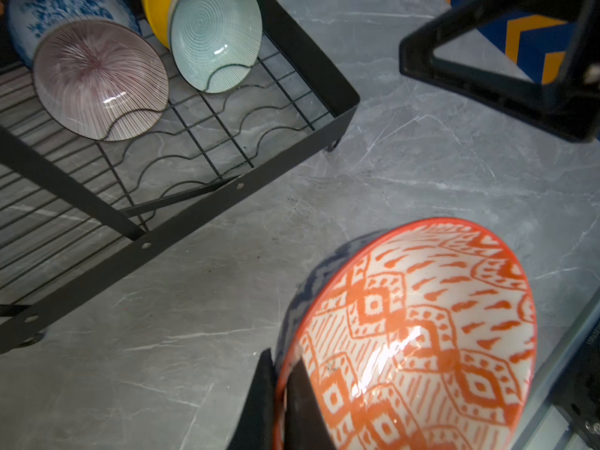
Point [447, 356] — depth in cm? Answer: Estimated at 13.6 cm.
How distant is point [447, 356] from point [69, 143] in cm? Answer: 40.3 cm or so.
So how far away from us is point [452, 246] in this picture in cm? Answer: I'd say 12.0 cm.
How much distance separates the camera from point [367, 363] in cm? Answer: It's about 13.2 cm away.
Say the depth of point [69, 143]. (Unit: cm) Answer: Estimated at 27.4 cm.
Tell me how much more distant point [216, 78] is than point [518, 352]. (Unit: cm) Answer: Something like 18.4 cm.
